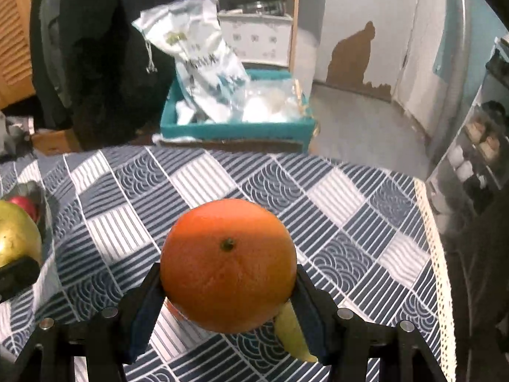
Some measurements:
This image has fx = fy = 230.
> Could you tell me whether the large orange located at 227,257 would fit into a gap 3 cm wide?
no
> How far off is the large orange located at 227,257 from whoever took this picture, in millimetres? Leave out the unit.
86
